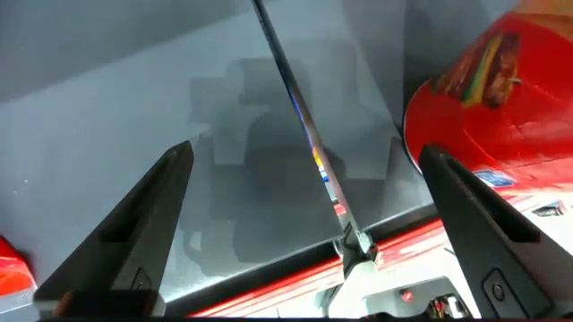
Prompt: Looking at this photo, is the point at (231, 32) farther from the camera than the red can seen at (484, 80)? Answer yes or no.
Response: Yes

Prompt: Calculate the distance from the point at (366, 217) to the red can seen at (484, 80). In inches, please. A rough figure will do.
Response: About 3 inches

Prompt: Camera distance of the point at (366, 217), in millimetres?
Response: About 150 millimetres

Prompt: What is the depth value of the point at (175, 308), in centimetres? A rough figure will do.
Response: About 15 centimetres

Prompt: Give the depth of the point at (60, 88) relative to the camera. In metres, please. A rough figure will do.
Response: About 0.17 metres

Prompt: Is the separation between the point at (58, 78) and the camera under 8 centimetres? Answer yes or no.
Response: No

